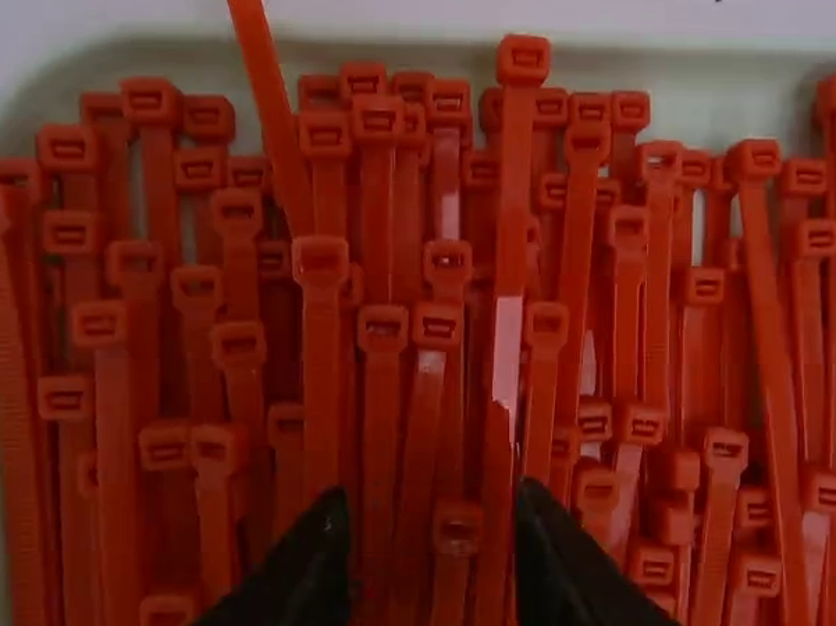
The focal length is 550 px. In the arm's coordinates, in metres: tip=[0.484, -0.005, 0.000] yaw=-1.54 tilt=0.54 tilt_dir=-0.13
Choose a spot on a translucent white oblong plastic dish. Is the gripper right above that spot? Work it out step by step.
Translucent white oblong plastic dish: at (715, 99)
Where the gripper would land: (430, 499)
Error right in the image ≈ 0.066 m
Error up in the image ≈ 0.084 m
Image right, in the arm's axes = (cos(yaw), sin(yaw)) = (cos(-1.54), sin(-1.54)) = (0.031, -1.000)
Image up, in the arm's axes = (-sin(yaw), cos(yaw)) = (1.000, 0.031)
Move = error right · image right + error up · image up = 0.066 · (0.031, -1.000) + 0.084 · (1.000, 0.031) = (0.086, -0.063) m
Target = tip + move = (0.484, -0.005) + (0.086, -0.063) = (0.570, -0.068) m
Distance to move = √(0.086² + (-0.063)²) = 0.107 m
Lined up (within 0.02 m)? 0.107 ≥ 0.02, so no
